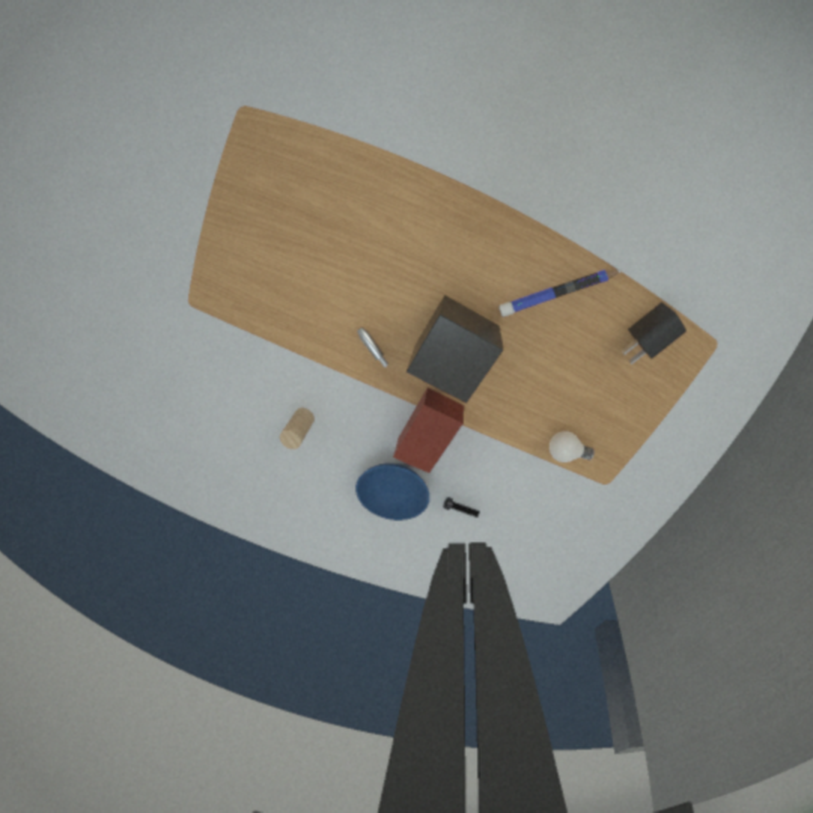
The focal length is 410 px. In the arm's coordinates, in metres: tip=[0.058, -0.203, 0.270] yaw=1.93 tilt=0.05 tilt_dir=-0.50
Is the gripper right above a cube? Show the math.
Cube: at (455, 350)
Going straight down, the gripper lands at: (471, 308)
Offset right in the image ≈ -0.013 m
Offset up in the image ≈ -0.014 m
Image right, in the arm's axes = (cos(yaw), sin(yaw)) = (cos(1.93), sin(1.93)) = (-0.352, 0.936)
Image up, in the arm's axes = (-sin(yaw), cos(yaw)) = (-0.936, -0.352)
Move = offset right * image right + offset up * image up = -0.013 * (-0.352, 0.936) + (-0.014) * (-0.936, -0.352) = (0.018, -0.007) m
Goal = tip + move = (0.058, -0.203) + (0.018, -0.007) = (0.076, -0.210) m
Distance to move = sqrt(0.018^2 + (-0.007)^2) = 0.019 m
Lined up (within 0.02 m)? 0.019 < 0.02, so yes
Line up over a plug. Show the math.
Plug: at (372, 345)
Going straight down, the gripper lands at: (471, 308)
Offset right in the image ≈ -0.091 m
Offset up in the image ≈ -0.028 m
Image right, in the arm's axes = (cos(yaw), sin(yaw)) = (cos(1.93), sin(1.93)) = (-0.352, 0.936)
Image up, in the arm's axes = (-sin(yaw), cos(yaw)) = (-0.936, -0.352)
Move = offset right * image right + offset up * image up = -0.091 * (-0.352, 0.936) + (-0.028) * (-0.936, -0.352) = (0.058, -0.075) m
Goal = tip + move = (0.058, -0.203) + (0.058, -0.075) = (0.116, -0.278) m
Distance to move = sqrt(0.058^2 + (-0.075)^2) = 0.095 m
Lined up to begin with (within 0.02 m)? 0.095 >= 0.02, so no
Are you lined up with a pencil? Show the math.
Pencil: at (557, 291)
Going straight down, the gripper lands at: (471, 308)
Offset right in the image ≈ 0.074 m
Offset up in the image ≈ 0.019 m
Image right, in the arm's axes = (cos(yaw), sin(yaw)) = (cos(1.93), sin(1.93)) = (-0.352, 0.936)
Image up, in the arm's axes = (-sin(yaw), cos(yaw)) = (-0.936, -0.352)
Move = offset right * image right + offset up * image up = 0.074 * (-0.352, 0.936) + 0.019 * (-0.936, -0.352) = (-0.044, 0.063) m
Goal = tip + move = (0.058, -0.203) + (-0.044, 0.063) = (0.014, -0.140) m
Distance to move = sqrt((-0.044)^2 + 0.063^2) = 0.077 m
Lined up (within 0.02 m)? 0.077 >= 0.02, so no
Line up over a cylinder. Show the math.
Cylinder: at (297, 428)
Going straight down, the gripper lands at: (471, 308)
Offset right in the image ≈ -0.174 m
Offset up in the image ≈ -0.102 m
Image right, in the arm's axes = (cos(yaw), sin(yaw)) = (cos(1.93), sin(1.93)) = (-0.352, 0.936)
Image up, in the arm's axes = (-sin(yaw), cos(yaw)) = (-0.936, -0.352)
Move = offset right * image right + offset up * image up = -0.174 * (-0.352, 0.936) + (-0.102) * (-0.936, -0.352) = (0.157, -0.127) m
Goal = tip + move = (0.058, -0.203) + (0.157, -0.127) = (0.215, -0.330) m
Distance to move = sqrt(0.157^2 + (-0.127)^2) = 0.202 m
Lined up to begin with (within 0.02 m)? 0.202 >= 0.02, so no
